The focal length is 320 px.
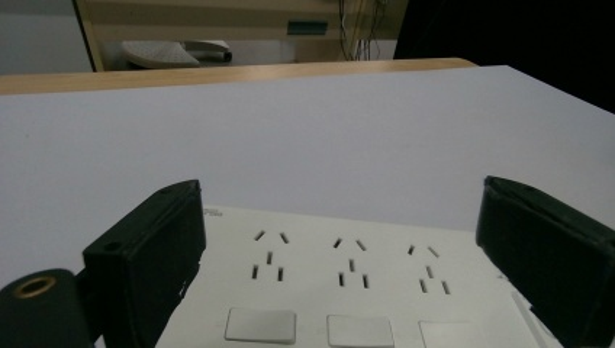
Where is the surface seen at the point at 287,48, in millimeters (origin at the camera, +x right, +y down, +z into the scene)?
(-117, -805, 2020)

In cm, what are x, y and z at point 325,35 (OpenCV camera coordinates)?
(9.5, -67.2, 152.5)

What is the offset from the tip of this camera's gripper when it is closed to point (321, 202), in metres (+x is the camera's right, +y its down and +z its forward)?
(0.001, 0.015, 0.125)

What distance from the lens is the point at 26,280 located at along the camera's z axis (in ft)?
0.19

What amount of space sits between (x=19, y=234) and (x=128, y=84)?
9.56 inches

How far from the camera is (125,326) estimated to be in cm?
6.1

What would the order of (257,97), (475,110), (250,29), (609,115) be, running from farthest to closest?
(250,29) > (609,115) > (475,110) > (257,97)

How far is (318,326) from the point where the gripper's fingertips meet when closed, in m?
0.07

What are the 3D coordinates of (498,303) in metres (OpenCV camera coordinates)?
(0.100, 0.068, 0.163)

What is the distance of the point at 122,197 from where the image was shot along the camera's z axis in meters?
0.21

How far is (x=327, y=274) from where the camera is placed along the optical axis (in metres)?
0.16

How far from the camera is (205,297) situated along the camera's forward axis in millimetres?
142

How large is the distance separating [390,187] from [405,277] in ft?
0.35

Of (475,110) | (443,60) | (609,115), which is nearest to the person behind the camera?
(475,110)

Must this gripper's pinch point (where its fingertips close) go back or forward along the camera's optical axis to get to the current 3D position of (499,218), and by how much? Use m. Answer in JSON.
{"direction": "back", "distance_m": 0.030}

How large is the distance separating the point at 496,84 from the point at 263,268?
54.0 centimetres

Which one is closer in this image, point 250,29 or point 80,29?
point 80,29

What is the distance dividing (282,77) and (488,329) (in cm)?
37.1

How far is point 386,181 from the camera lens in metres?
0.27

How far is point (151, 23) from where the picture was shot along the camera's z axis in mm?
1198

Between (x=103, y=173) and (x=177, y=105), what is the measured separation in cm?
11.4

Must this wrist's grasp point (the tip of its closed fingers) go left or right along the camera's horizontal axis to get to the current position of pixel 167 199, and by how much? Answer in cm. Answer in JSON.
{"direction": "left", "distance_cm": 4.6}

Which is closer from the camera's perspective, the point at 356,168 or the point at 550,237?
the point at 550,237

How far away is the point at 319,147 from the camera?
0.29m

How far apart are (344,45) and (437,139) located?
139.4 cm

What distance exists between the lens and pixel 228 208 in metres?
0.19

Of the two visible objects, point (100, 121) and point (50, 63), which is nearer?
point (100, 121)
